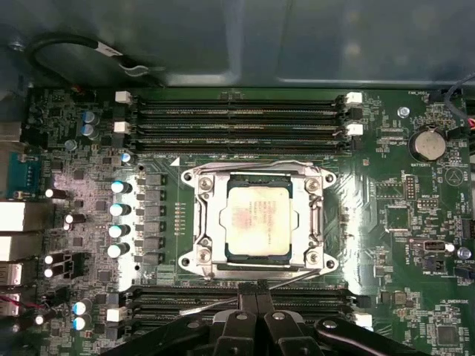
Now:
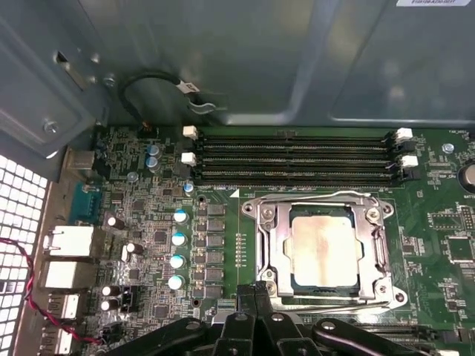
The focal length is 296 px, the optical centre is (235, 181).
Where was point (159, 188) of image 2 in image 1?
[99, 156]
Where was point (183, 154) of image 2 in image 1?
[116, 123]
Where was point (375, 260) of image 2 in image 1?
[310, 230]
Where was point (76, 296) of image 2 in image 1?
[19, 265]
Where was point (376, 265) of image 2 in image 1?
[310, 235]
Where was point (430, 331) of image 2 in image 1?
[350, 296]
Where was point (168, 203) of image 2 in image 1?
[108, 172]
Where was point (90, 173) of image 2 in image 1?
[24, 144]
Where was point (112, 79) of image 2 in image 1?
[19, 44]
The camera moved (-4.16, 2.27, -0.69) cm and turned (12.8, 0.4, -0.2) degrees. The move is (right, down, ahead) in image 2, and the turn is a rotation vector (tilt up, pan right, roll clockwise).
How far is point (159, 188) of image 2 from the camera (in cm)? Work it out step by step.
Match in image 1: (99, 156)
Lens distortion: small
Corrected for the turn = (99, 156) rotated by (-12.8, -0.4, 0.2) degrees = (96, 222)
Disparity in x = 96 - 159 = -63 px
Pixels from centre = 96 - 235 = -139 px
Depth = (focal length × move right - pixels from centre × move ahead) / disparity = (296 × (-4.16) - (-139) × (-0.69)) / (-63) = (-1231.36 - 95.91) / (-63) = -1327.27 / (-63) = 21.1 cm
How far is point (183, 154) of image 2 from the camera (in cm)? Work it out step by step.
Match in image 1: (116, 123)
Lens distortion: small
Corrected for the turn = (116, 123) rotated by (-12.8, -0.4, 0.2) degrees = (116, 189)
Disparity in x = 116 - 183 = -67 px
Pixels from centre = 116 - 235 = -119 px
Depth = (focal length × move right - pixels from centre × move ahead) / disparity = (296 × (-4.16) - (-119) × (-0.69)) / (-67) = (-1231.36 - 82.11) / (-67) = -1313.47 / (-67) = 19.6 cm
